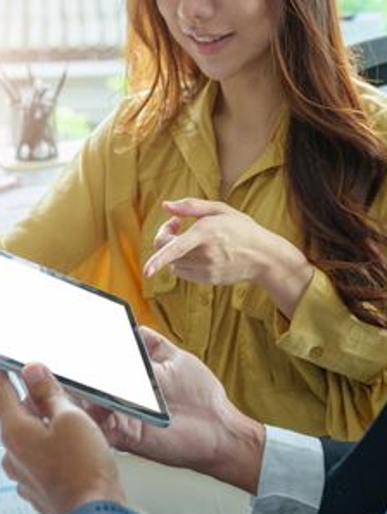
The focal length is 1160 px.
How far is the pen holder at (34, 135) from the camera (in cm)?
233.4
